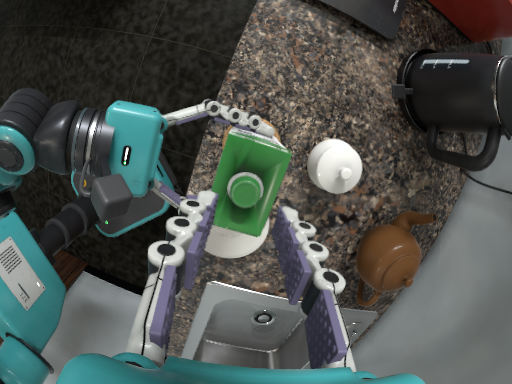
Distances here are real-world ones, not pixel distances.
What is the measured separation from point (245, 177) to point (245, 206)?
0.081ft

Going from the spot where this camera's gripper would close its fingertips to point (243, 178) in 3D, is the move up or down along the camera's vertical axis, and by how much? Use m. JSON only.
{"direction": "up", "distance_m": 0.033}

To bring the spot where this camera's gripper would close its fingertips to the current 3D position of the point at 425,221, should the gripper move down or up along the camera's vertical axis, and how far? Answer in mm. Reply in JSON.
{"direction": "down", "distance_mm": 32}

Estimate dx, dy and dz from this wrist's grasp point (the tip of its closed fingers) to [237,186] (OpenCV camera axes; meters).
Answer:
(-0.009, -0.026, 0.049)

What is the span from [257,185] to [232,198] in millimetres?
24

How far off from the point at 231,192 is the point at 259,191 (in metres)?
0.024

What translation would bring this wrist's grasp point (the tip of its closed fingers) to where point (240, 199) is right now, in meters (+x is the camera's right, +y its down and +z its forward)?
(-0.007, -0.016, 0.054)

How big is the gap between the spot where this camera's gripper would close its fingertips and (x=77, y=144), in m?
0.155

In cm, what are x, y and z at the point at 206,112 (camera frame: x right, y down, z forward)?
(-4.8, -7.7, 21.8)

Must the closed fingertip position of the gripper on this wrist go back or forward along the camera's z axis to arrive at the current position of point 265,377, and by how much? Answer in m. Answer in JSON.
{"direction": "back", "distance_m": 0.108}

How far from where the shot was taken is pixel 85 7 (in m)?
0.923

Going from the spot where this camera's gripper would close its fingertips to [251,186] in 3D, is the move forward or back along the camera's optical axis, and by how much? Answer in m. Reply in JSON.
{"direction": "forward", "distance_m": 0.050}

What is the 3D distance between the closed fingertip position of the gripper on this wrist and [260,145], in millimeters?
82

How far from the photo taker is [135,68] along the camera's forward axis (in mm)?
1116

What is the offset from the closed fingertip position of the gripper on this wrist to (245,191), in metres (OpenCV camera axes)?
(-0.002, -0.022, 0.051)

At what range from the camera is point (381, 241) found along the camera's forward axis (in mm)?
395

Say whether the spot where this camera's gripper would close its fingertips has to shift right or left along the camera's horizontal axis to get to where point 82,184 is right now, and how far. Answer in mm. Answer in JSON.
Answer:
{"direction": "left", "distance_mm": 120}

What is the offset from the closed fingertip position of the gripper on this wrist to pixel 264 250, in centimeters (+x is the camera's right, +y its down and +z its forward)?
(2.4, 9.7, 32.8)

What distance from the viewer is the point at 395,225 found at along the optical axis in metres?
0.414

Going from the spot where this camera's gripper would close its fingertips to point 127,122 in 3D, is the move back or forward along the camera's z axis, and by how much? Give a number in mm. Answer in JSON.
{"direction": "forward", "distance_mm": 27}
